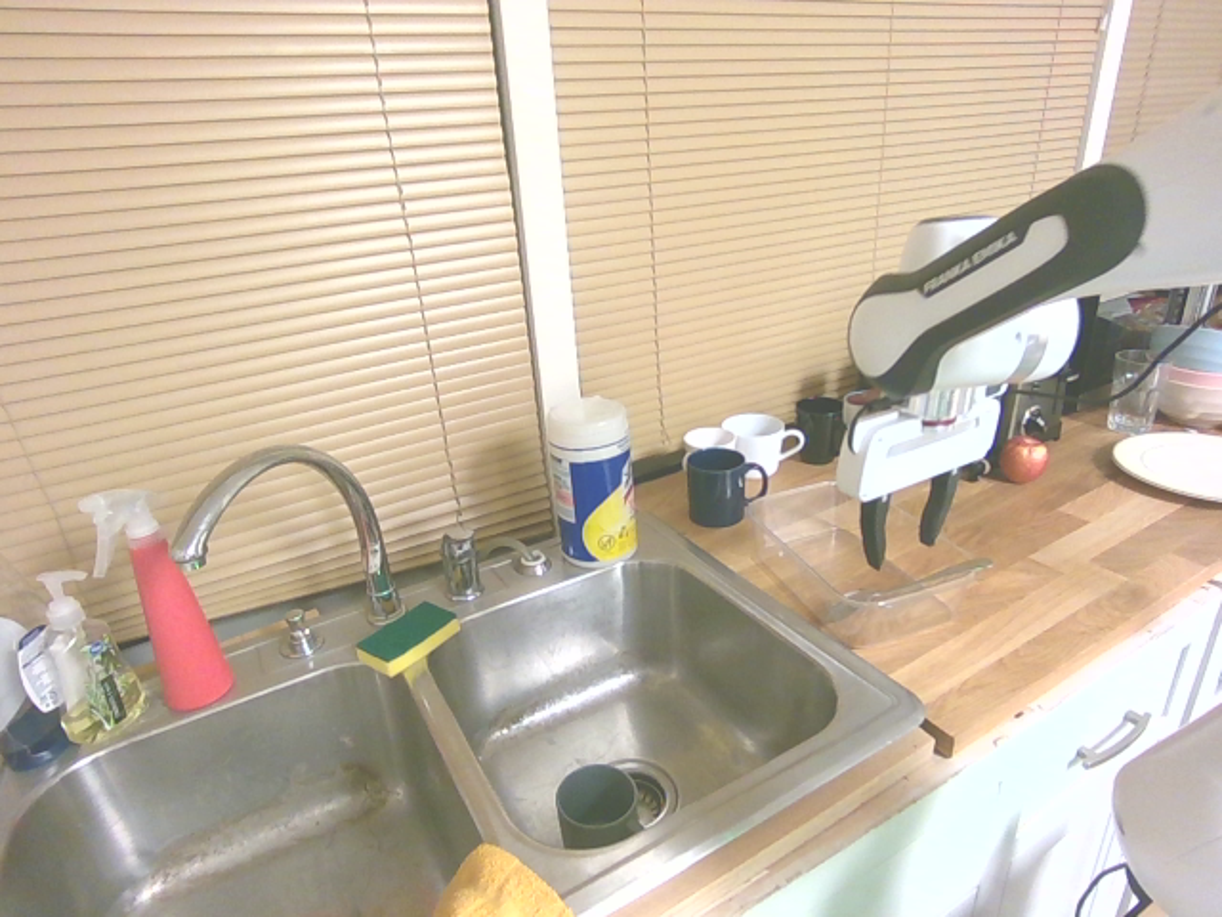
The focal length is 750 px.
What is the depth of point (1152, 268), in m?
0.427
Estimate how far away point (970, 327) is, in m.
0.517
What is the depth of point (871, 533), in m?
0.775
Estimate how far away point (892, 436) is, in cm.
71.0
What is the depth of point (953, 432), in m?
0.760
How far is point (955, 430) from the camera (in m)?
0.761
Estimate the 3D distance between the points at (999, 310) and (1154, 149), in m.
0.116
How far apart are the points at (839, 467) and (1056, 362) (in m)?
0.206
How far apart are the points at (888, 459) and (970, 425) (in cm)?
11.9
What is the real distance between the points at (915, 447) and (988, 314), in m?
0.256
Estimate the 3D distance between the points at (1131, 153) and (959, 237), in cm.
21.9
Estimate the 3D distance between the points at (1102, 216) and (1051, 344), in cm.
18.2
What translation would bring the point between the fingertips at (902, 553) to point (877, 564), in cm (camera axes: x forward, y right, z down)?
-3.0, -3.8, 0.8
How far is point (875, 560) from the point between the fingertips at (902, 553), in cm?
5.0
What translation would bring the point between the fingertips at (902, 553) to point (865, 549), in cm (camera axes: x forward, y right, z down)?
-2.3, -4.7, -0.7
